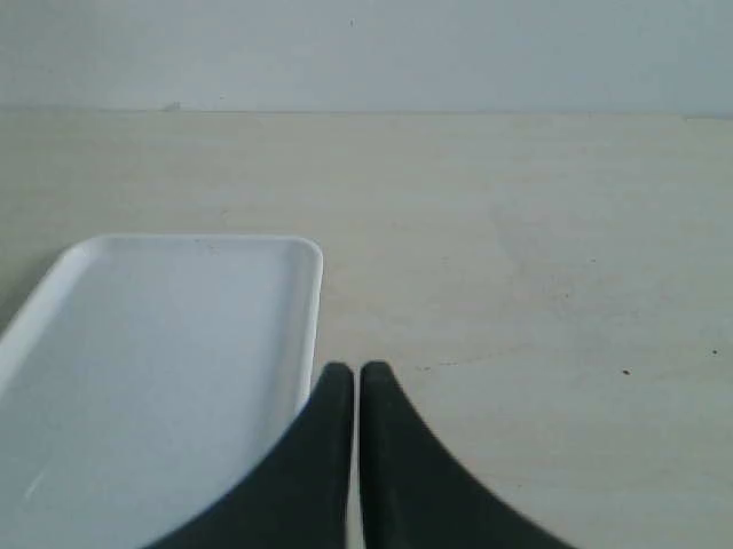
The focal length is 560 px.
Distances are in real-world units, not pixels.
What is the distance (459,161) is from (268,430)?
13.97 inches

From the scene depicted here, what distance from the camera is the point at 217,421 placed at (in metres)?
0.311

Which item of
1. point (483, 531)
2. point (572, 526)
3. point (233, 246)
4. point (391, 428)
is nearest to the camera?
point (483, 531)

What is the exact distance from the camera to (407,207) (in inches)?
19.56

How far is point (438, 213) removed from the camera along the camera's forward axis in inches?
19.29

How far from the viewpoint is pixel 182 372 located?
1.116 ft

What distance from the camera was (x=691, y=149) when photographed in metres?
0.592

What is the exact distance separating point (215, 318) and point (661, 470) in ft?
0.899

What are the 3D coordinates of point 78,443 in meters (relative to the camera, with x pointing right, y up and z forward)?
(-0.151, -0.100, 0.300)

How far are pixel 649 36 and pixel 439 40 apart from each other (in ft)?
0.734

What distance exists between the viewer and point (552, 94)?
65.2cm

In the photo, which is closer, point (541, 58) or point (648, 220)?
point (648, 220)

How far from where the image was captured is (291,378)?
336 millimetres

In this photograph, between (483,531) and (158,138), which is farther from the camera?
(158,138)

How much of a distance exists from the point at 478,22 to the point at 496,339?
0.382 m

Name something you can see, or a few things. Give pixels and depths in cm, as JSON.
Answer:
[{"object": "tray", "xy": [160, 388], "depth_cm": 33.0}]

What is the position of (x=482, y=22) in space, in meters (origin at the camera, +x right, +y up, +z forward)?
(0.124, 0.244, 0.599)

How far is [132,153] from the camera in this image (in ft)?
1.901
